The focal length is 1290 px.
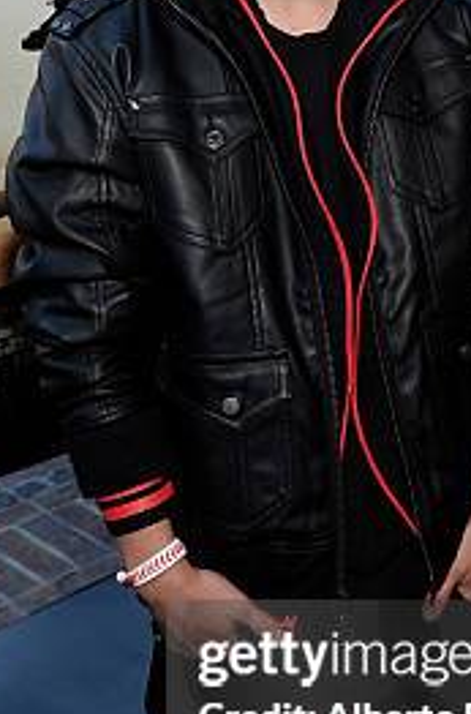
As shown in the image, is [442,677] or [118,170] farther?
[442,677]

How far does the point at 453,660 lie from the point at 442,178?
71 centimetres

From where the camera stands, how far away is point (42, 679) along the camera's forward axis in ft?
10.4

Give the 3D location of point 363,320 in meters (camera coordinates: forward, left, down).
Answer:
(1.58, -0.16, -0.04)

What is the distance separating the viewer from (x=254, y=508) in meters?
1.60

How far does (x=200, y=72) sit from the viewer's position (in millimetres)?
1521

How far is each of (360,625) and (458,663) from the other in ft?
0.86

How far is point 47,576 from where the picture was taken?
3.81 m

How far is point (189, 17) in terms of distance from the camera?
4.99 feet

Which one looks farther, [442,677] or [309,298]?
[442,677]

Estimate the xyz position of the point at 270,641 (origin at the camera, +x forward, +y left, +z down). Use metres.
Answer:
(1.70, -0.05, 0.38)

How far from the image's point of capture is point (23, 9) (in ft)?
7.94

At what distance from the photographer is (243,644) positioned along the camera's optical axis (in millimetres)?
1721

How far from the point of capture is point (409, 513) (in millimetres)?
1648

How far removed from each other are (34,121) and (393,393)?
55 centimetres

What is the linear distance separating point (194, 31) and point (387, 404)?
1.67 feet

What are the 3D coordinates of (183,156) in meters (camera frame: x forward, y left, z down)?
(1.52, 0.06, -0.23)

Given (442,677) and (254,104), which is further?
(442,677)

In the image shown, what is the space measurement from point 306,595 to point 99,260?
0.50 m

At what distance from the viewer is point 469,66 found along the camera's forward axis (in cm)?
162

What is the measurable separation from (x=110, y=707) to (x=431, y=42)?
194 cm
